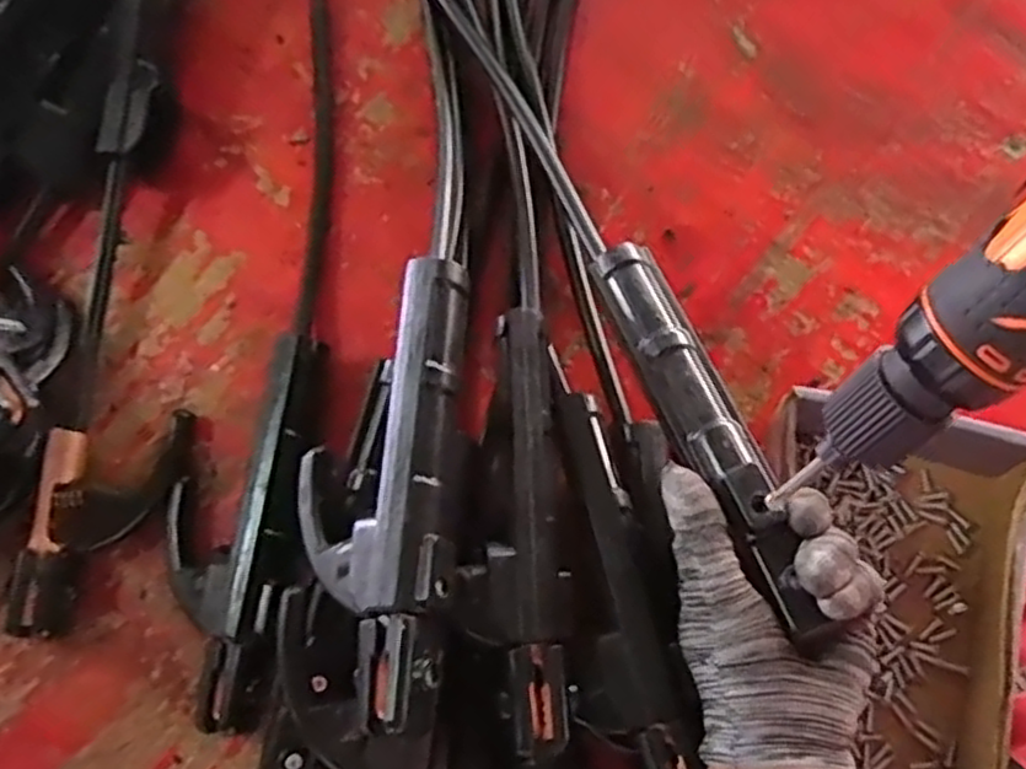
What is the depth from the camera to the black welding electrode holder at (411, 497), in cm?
32.8
